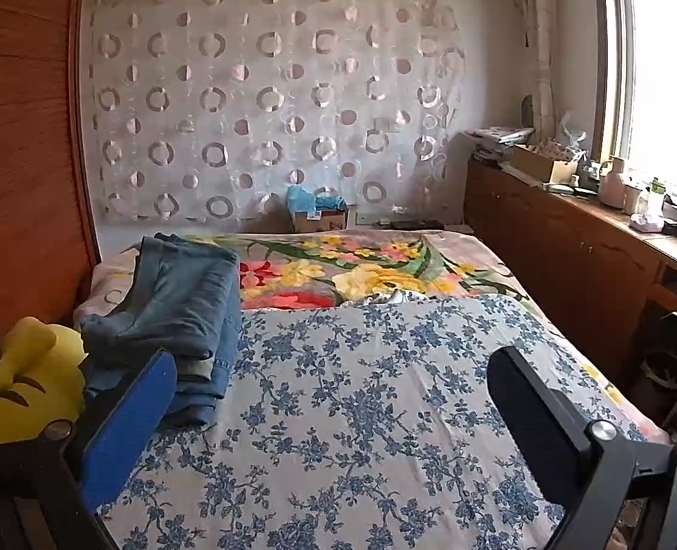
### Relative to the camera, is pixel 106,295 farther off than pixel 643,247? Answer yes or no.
No.

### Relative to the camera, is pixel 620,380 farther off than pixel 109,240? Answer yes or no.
No.

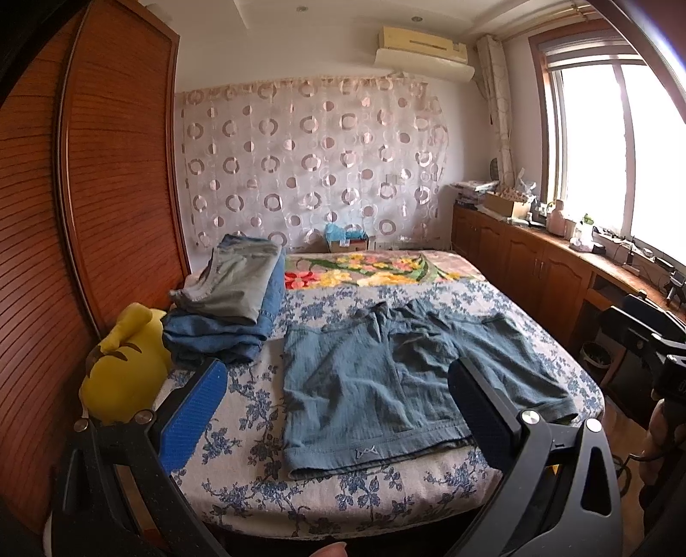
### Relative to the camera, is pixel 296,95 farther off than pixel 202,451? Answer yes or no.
Yes.

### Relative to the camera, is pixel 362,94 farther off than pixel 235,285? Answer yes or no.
Yes.

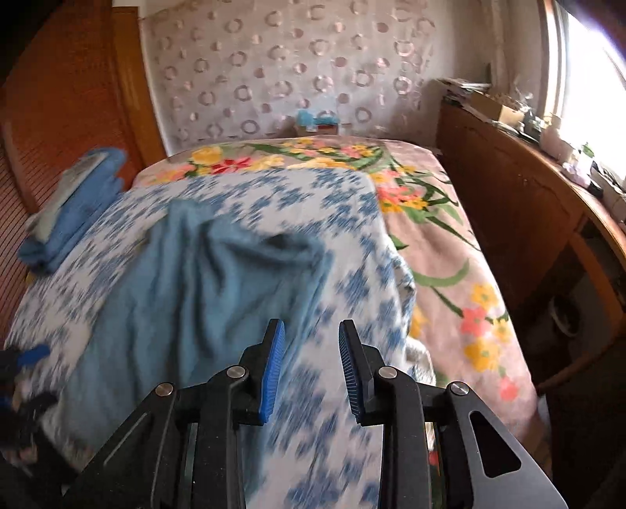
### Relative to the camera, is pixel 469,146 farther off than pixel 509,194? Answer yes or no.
Yes.

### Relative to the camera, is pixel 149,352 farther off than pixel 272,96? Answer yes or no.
No.

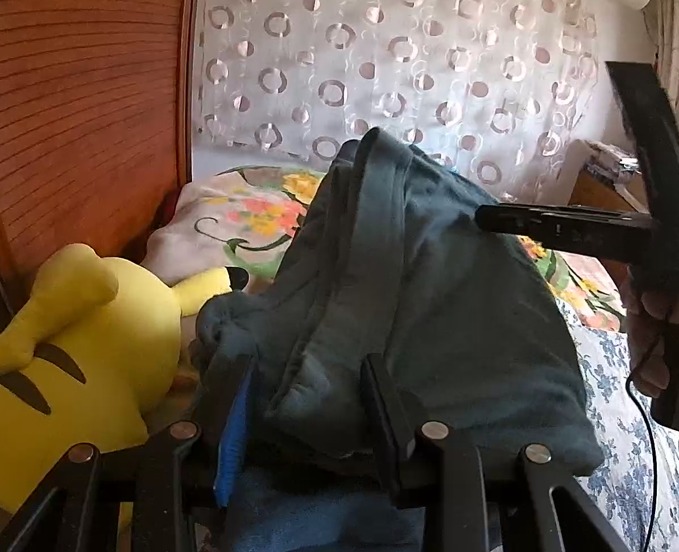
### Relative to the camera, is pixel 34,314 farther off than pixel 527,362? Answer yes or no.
Yes.

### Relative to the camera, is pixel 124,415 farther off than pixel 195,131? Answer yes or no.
No.

